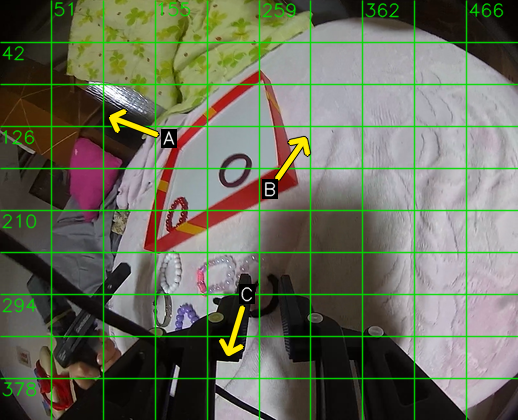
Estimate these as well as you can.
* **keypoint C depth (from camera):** 0.065 metres
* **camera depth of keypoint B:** 0.197 metres
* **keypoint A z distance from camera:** 0.765 metres
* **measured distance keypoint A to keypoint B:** 1.208 metres
